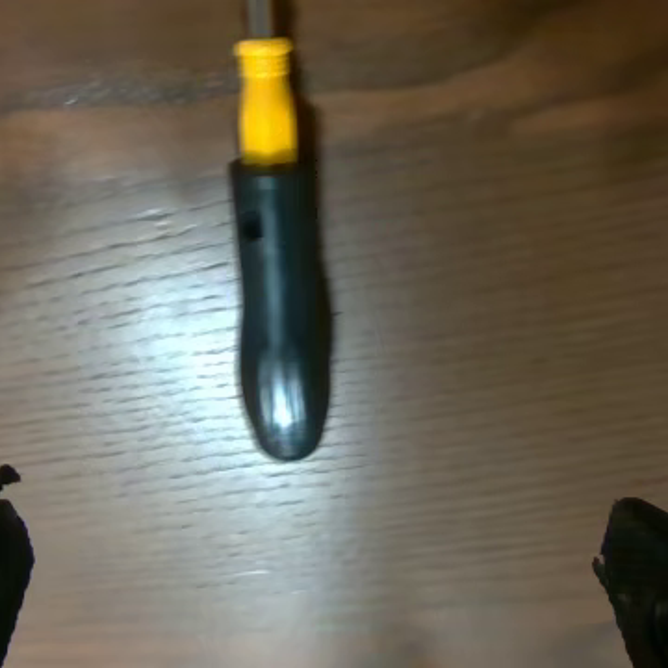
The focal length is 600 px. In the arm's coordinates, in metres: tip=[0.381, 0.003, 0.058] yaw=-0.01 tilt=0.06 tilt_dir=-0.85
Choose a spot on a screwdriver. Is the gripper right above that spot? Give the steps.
Screwdriver: pixel (284, 355)
Spot straight below the gripper: (302, 381)
Gap right in the image ≈ -0.004 m
Gap up in the image ≈ 0.007 m
Image right, in the arm's axes = (cos(yaw), sin(yaw)) = (cos(-0.01), sin(-0.01)) = (1.000, -0.010)
Image up, in the arm's axes = (-sin(yaw), cos(yaw)) = (0.010, 1.000)
Move = gap right · image right + gap up · image up = -0.004 · (1.000, -0.010) + 0.007 · (0.010, 1.000) = (-0.004, 0.007) m
Target = tip + move = (0.381, 0.003) + (-0.004, 0.007) = (0.377, 0.010) m
Distance to move = √((-0.004)² + 0.007²) = 0.008 m
Lined up (within 0.02 m)? 0.008 < 0.02, so yes
